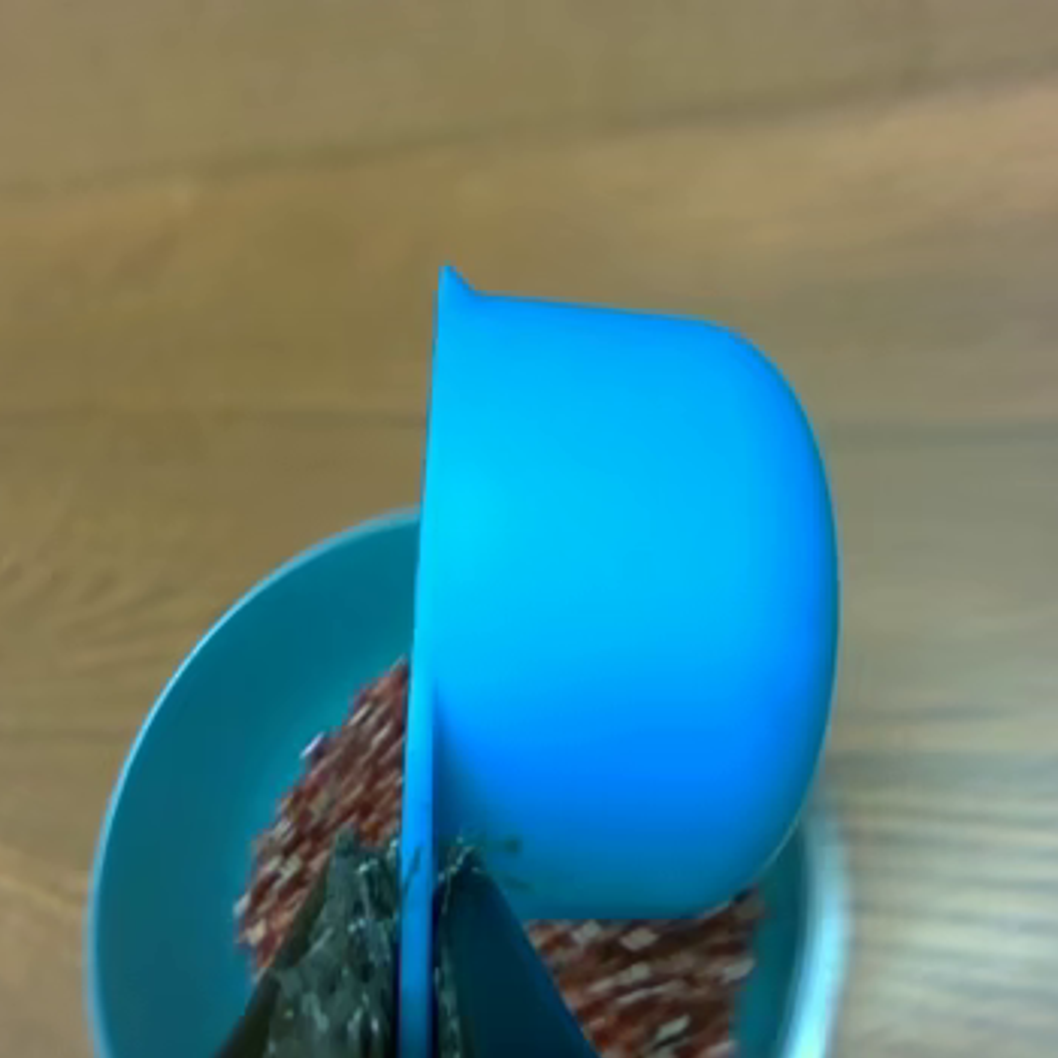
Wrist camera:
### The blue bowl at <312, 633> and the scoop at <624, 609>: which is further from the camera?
The blue bowl is further.

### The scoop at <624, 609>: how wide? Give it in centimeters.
I'd estimate 4.4 cm.

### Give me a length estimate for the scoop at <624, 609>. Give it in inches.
2.8 in, roughly.

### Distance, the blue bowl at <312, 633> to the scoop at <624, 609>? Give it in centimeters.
roughly 18.3 cm

